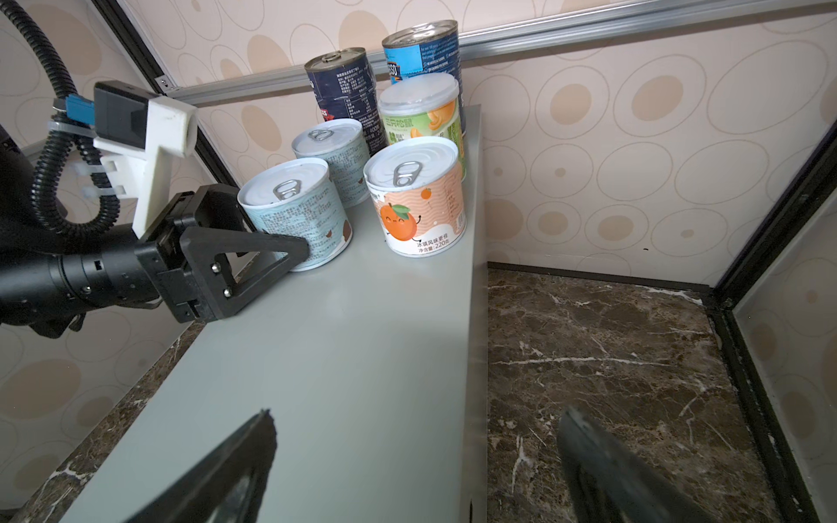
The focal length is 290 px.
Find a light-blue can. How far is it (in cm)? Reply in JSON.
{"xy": [289, 200], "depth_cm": 21.7}
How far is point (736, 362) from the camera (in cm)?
46.8
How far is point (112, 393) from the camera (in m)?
0.67
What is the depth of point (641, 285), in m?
0.58
